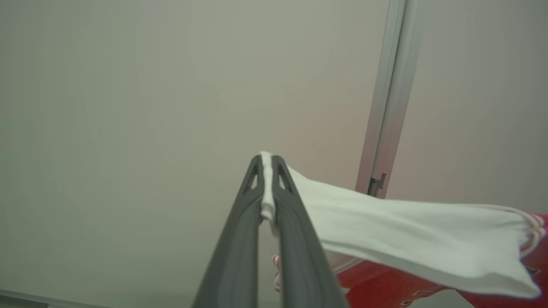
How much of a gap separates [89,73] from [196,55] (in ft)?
0.732

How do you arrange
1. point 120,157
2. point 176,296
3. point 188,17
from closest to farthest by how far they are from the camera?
point 188,17
point 120,157
point 176,296

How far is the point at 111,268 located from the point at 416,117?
2.611 ft

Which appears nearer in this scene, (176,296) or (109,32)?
(109,32)

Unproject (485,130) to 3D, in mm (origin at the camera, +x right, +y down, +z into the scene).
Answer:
(436, -32, 417)

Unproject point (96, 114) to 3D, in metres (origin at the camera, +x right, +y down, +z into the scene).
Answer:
(-0.369, -0.065, 0.424)

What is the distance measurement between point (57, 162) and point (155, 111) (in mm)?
272

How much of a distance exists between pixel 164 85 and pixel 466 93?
1.948 feet

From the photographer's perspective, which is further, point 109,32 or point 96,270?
point 96,270

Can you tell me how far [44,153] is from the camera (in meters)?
0.447

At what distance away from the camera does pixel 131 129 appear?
43.0cm

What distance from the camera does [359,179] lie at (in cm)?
45.3

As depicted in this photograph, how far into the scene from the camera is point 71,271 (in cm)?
50.3

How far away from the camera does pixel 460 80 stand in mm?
397

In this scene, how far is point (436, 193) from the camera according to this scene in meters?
0.453

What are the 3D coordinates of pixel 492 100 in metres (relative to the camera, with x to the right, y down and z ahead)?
(0.438, -0.092, 0.401)

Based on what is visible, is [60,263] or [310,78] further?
[60,263]

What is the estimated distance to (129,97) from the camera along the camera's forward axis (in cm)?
41.4

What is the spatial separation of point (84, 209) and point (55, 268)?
0.624ft

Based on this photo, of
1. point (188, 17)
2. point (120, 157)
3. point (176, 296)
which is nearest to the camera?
point (188, 17)

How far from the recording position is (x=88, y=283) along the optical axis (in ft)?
1.669

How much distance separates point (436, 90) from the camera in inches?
15.90

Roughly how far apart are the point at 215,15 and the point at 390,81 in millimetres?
356
